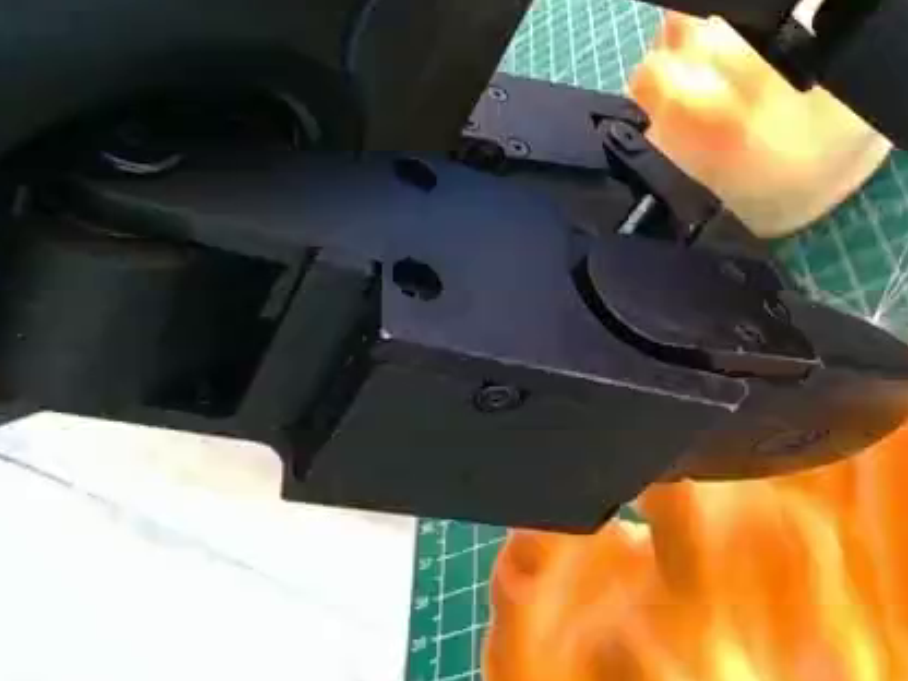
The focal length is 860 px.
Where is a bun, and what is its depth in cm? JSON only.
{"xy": [760, 132], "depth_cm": 20.4}
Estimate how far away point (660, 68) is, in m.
0.22
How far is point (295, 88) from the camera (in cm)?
6.7
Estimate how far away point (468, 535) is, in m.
0.21
